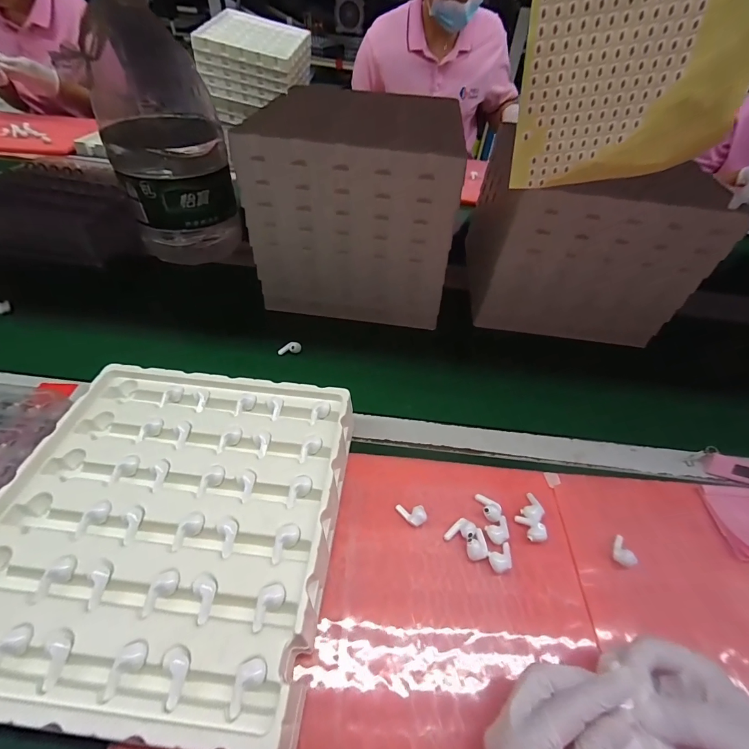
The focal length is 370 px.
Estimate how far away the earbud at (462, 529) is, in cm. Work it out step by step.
Opposite edges: (446, 541), (469, 520)
Real size ≈ 3.0 cm
Apparent size = √((469 - 446)² + (541 - 520)²) = 31 px
Depth = focal length · real size / apparent size = 370 · 3.0 / 31 = 35.8 cm
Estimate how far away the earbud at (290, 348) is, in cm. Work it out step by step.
Opposite edges: (277, 350), (301, 347)
Real size ≈ 3.5 cm
Apparent size = √((301 - 277)² + (350 - 347)²) = 24 px
Depth = focal length · real size / apparent size = 370 · 3.5 / 24 = 54.0 cm
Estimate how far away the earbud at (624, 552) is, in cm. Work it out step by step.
Opposite edges: (615, 535), (635, 565)
Real size ≈ 3.4 cm
Apparent size = √((635 - 615)² + (565 - 535)²) = 36 px
Depth = focal length · real size / apparent size = 370 · 3.4 / 36 = 34.9 cm
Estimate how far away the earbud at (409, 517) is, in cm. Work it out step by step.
Opposite edges: (396, 511), (425, 511)
Real size ≈ 2.9 cm
Apparent size = 425 - 396 = 29 px
Depth = focal length · real size / apparent size = 370 · 2.9 / 29 = 37.0 cm
